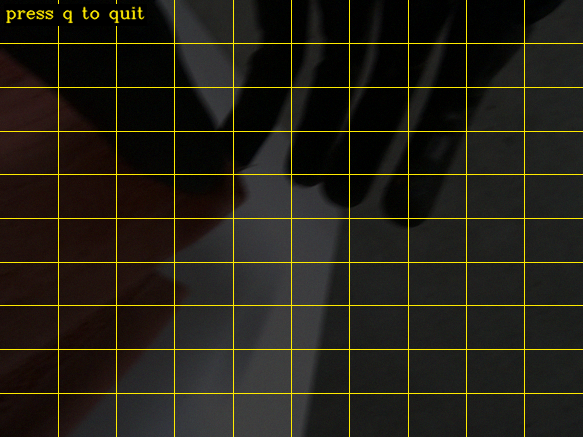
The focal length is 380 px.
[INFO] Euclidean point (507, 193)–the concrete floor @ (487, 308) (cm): 18.8
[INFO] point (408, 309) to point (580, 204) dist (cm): 28.9
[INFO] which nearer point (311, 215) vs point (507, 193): point (311, 215)
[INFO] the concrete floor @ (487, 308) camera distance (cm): 60.2
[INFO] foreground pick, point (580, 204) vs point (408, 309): point (580, 204)
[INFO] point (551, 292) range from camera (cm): 57.6
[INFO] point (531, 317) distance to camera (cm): 59.4
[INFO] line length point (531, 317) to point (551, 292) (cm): 5.1
